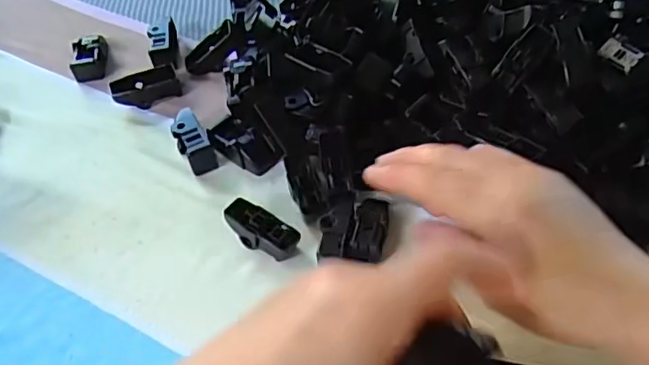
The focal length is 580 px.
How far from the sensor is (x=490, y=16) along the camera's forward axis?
37.8 cm

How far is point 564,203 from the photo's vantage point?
0.264m

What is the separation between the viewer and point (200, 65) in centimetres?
45.9

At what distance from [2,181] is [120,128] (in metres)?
0.085

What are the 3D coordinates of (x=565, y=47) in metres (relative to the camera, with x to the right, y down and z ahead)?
(0.139, -0.078, 0.338)

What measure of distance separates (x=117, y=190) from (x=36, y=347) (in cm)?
10.9

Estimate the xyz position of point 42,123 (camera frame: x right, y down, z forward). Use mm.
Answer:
(-212, -44, 439)

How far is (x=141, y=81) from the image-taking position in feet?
1.474

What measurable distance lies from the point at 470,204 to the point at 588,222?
0.055 m

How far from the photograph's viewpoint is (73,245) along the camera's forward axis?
36.0cm

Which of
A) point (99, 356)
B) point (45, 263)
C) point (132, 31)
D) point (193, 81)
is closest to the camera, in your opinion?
point (99, 356)

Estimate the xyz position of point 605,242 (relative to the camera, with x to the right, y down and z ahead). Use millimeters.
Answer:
(122, 26, 253)

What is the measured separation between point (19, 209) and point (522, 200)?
0.314 metres

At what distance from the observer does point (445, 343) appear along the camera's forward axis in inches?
9.43

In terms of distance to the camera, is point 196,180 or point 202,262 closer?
point 202,262

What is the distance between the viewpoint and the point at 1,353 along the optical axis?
32.2 centimetres

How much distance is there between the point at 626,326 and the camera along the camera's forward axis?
0.763 ft

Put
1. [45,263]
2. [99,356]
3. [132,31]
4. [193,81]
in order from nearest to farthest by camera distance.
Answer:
[99,356] < [45,263] < [193,81] < [132,31]

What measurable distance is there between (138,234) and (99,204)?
4.1cm

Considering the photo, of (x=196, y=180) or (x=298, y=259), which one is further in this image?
(x=196, y=180)

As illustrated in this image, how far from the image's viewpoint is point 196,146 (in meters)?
0.379

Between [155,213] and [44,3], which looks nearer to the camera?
[155,213]

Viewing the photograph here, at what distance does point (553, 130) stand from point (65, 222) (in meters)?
0.303
